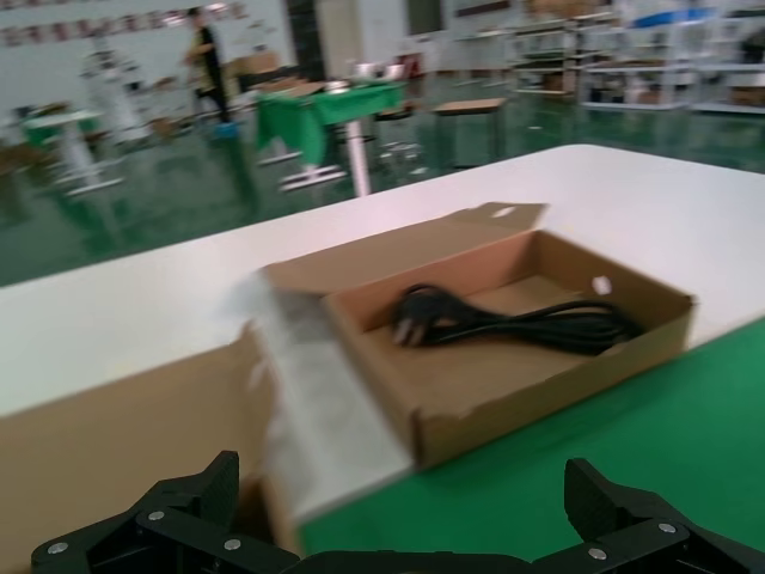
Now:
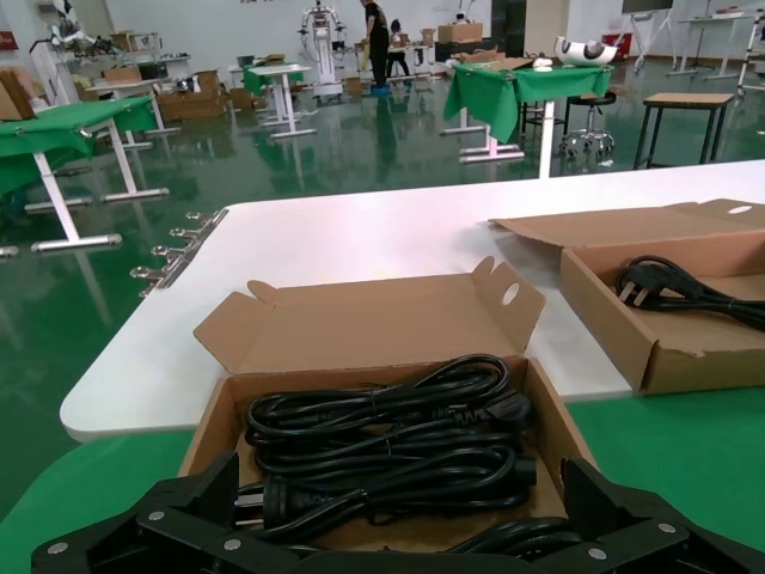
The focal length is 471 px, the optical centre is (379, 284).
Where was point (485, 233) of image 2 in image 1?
[261, 284]
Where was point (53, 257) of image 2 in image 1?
out of view
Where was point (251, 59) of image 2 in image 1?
[27, 110]
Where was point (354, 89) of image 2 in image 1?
[163, 130]
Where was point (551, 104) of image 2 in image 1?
[354, 123]
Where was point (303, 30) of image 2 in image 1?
[87, 74]
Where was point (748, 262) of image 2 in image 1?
[518, 267]
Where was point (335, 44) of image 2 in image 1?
[130, 86]
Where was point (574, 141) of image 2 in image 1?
[385, 155]
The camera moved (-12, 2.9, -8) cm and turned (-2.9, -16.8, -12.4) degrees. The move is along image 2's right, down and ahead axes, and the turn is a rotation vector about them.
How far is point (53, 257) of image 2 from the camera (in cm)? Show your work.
Same point in image 1: out of view, so can't triangulate
Depth by eye: about 284.3 cm
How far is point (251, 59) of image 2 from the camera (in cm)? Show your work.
Same point in image 1: (27, 110)
Lens distortion: small
With the camera's turn undone = (27, 110) rotated by (2.9, 16.8, 12.4) degrees = (242, 59)
Parallax in x = 242 - 251 = -9 px, too small to triangulate
Depth by eye: about 645.4 cm
